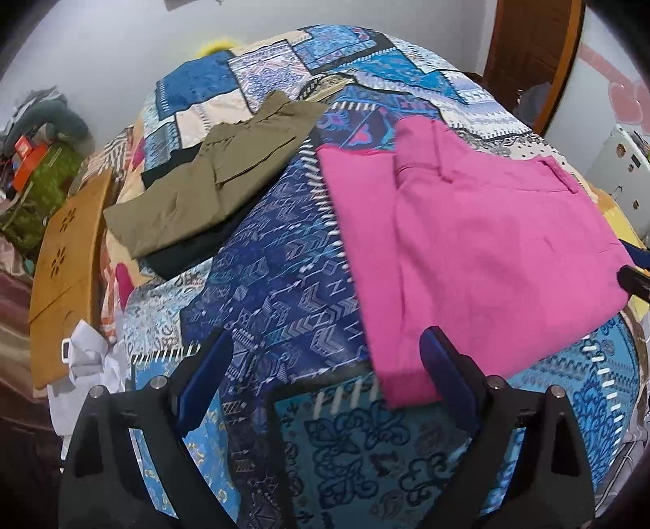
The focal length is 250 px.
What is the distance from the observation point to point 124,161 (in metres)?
0.536

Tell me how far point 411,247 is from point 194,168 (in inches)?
13.65

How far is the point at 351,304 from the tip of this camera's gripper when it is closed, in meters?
0.019

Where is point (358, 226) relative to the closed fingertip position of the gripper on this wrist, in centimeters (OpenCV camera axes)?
(1.9, -5.6, 1.7)

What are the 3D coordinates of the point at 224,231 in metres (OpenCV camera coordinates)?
(-0.121, -0.037, 0.279)

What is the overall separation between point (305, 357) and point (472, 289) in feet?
0.310

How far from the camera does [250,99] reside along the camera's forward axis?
0.455 metres

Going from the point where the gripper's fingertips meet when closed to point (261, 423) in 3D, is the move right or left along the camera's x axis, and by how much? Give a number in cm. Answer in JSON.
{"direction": "left", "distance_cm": 3.6}

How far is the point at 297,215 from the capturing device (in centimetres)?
19.0

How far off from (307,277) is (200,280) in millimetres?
173

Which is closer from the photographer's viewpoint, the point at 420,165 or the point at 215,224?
the point at 420,165

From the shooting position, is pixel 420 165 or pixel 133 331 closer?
pixel 420 165

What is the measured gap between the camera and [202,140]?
1.344ft

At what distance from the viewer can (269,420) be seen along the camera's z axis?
0.115 meters

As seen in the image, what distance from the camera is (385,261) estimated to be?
13.2 cm

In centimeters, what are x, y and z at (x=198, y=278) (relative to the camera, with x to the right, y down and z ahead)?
(-15.0, 1.9, 26.4)

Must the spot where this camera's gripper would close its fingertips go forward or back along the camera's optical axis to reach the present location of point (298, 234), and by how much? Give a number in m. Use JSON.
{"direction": "forward", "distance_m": 0.047}

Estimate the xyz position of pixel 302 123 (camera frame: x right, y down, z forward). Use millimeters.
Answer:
(-33, -189, 303)

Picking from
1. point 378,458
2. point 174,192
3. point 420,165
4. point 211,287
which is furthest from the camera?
point 174,192

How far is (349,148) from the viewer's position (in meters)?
0.241

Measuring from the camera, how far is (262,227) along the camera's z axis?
196mm

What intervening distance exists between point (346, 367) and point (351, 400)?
0.018m

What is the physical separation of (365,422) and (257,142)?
33.8cm

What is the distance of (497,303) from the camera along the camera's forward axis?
3.99 inches

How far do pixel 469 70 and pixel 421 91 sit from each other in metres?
2.212

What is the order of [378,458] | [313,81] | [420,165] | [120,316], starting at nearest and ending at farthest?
[378,458] < [420,165] < [120,316] < [313,81]

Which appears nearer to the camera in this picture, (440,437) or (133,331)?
(440,437)
